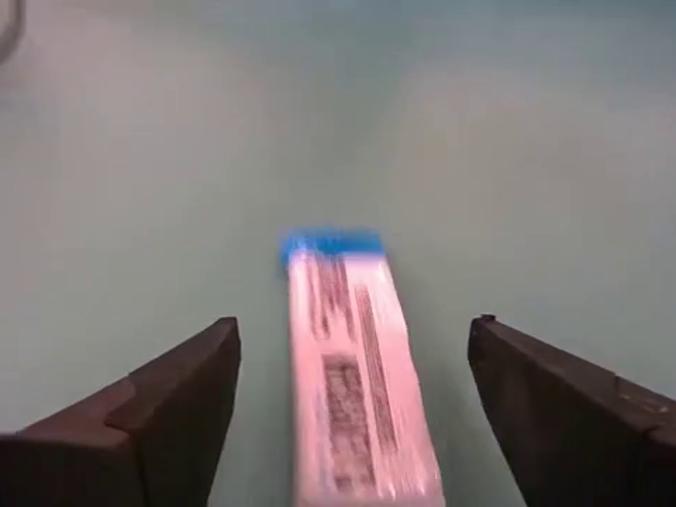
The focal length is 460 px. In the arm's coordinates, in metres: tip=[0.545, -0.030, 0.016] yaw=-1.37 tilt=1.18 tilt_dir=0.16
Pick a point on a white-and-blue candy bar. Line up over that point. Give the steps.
White-and-blue candy bar: pixel (354, 380)
Spot straight below the gripper: (351, 361)
Gap right in the image ≈ 0.000 m
Gap up in the image ≈ -0.005 m
Image right, in the arm's axes = (cos(yaw), sin(yaw)) = (cos(-1.37), sin(-1.37)) = (0.199, -0.980)
Image up, in the arm's axes = (-sin(yaw), cos(yaw)) = (0.980, 0.199)
Move = gap right · image right + gap up · image up = 0.000 · (0.199, -0.980) + (-0.005) · (0.980, 0.199) = (-0.005, -0.001) m
Goal = tip + move = (0.545, -0.030) + (-0.005, -0.001) = (0.540, -0.031) m
Length of the move = √((-0.005)² + (-0.001)²) = 0.005 m
Lined up before the move (within 0.02 m)? 0.005 < 0.02, so yes
